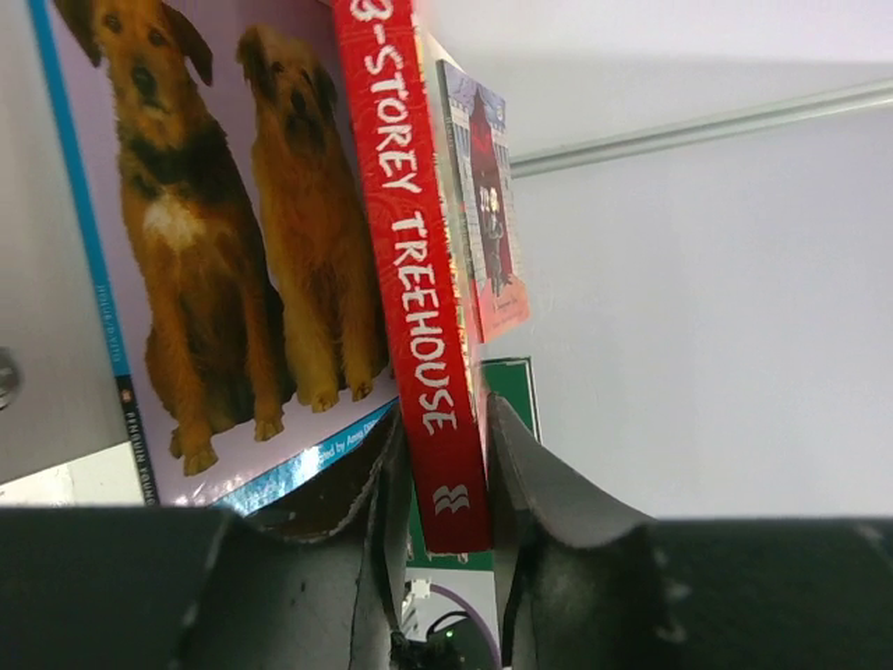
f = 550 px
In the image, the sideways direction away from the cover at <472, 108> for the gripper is left.
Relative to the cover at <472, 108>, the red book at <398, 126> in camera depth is closer.
